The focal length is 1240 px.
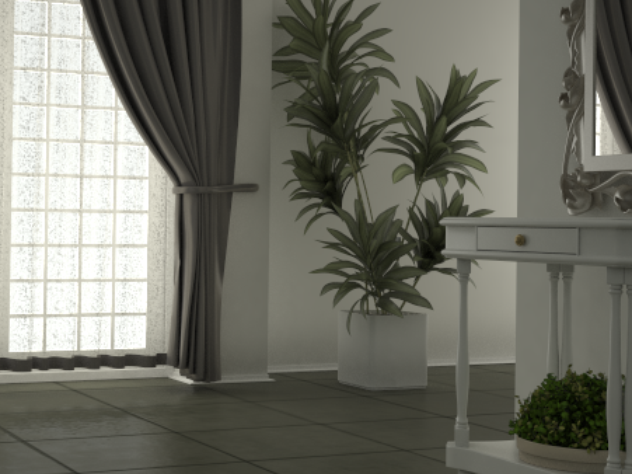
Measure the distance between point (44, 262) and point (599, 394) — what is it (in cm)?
314

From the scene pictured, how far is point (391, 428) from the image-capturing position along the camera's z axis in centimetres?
484

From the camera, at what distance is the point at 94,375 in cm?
598

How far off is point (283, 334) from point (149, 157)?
1.33 metres

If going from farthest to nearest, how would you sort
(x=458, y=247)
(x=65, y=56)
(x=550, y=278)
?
(x=65, y=56) > (x=550, y=278) > (x=458, y=247)

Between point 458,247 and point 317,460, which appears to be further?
point 317,460

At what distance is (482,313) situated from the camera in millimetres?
7193

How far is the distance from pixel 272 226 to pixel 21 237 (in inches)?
60.1

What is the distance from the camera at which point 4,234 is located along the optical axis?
18.0 feet

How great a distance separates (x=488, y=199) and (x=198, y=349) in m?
2.31

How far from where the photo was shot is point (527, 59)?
3.84 m

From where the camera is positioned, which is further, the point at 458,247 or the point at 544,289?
the point at 544,289

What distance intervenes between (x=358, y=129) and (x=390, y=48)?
3.98 ft

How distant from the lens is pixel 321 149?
581cm

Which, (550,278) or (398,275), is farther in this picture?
(398,275)

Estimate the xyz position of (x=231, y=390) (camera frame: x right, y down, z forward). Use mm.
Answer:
(-393, 713, 5767)

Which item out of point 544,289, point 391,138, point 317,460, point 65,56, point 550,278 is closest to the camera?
point 550,278

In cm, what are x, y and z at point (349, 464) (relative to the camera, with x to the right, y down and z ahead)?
(11, 74, 408)

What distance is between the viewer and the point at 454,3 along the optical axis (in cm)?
706

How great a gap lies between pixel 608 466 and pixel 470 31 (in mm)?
4623

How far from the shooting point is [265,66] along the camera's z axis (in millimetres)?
6144

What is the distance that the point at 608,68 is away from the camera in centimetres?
345

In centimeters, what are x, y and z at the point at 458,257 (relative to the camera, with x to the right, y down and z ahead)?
(36, 5, 326)
